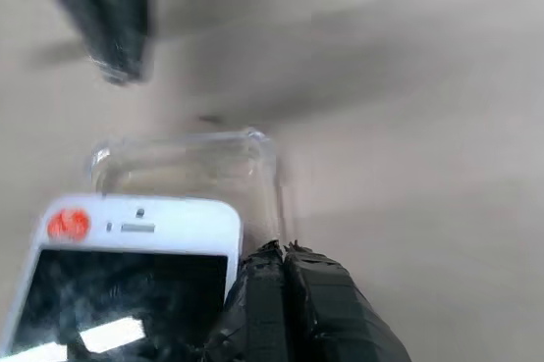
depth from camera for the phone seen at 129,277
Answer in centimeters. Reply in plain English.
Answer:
The distance from the camera to the phone seen at 129,277 is 10.0 centimeters.
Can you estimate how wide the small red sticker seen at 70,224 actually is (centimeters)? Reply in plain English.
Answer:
The small red sticker seen at 70,224 measures 1.2 centimeters across.
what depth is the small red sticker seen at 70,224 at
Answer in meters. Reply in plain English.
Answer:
In this image, the depth of the small red sticker seen at 70,224 is roughly 0.107 meters.
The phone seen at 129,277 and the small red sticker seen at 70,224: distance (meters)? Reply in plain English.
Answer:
The 3D distance between the phone seen at 129,277 and the small red sticker seen at 70,224 comes to 0.024 meters.
